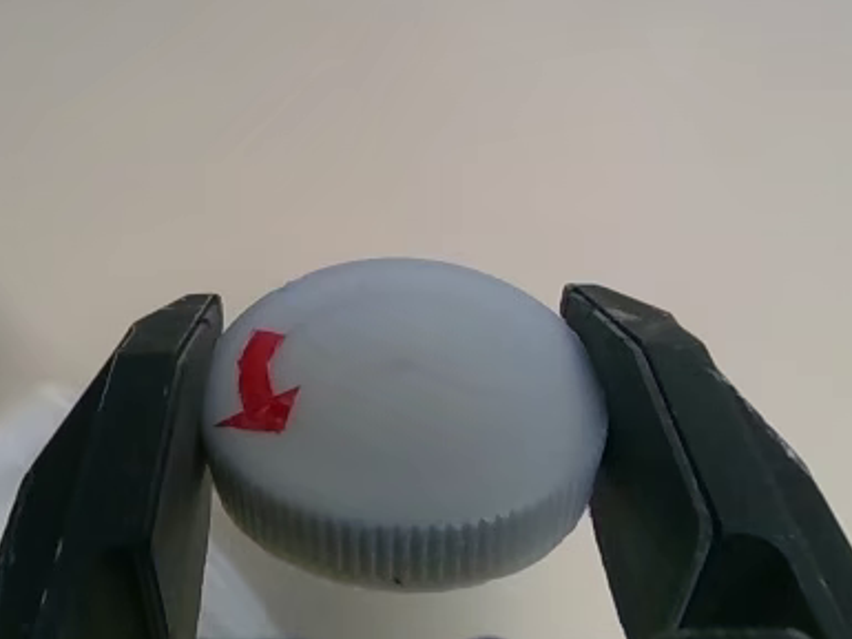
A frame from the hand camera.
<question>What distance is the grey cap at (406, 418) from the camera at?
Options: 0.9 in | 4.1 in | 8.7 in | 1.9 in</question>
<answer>4.1 in</answer>
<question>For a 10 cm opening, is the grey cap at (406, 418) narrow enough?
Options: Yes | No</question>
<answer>Yes</answer>
